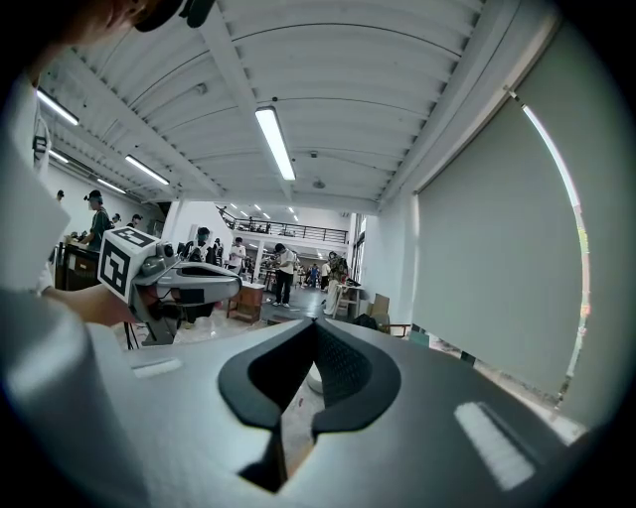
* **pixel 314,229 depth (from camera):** 507 cm
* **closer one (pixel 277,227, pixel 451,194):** pixel 451,194
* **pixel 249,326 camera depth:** 254 cm
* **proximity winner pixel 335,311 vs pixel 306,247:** pixel 335,311
